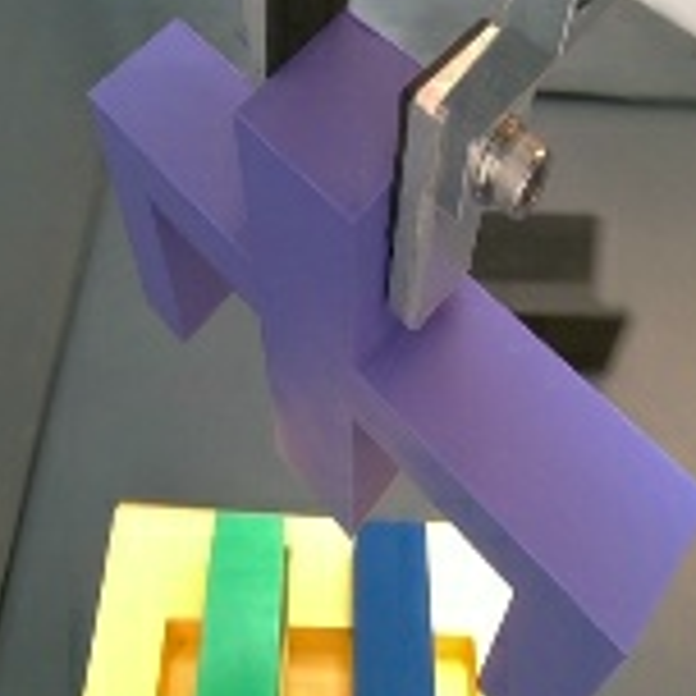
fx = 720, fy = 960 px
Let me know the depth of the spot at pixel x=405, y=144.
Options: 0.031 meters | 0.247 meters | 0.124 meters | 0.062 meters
0.124 meters
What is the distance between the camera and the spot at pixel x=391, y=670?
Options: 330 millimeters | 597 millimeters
330 millimeters
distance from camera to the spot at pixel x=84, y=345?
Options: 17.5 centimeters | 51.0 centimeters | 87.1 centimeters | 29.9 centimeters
51.0 centimeters
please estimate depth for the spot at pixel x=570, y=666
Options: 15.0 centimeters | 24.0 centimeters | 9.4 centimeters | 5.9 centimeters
15.0 centimeters
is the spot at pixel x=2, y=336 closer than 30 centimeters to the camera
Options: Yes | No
No
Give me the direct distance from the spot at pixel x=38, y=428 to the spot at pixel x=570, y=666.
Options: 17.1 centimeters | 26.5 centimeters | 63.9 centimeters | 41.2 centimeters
41.2 centimeters
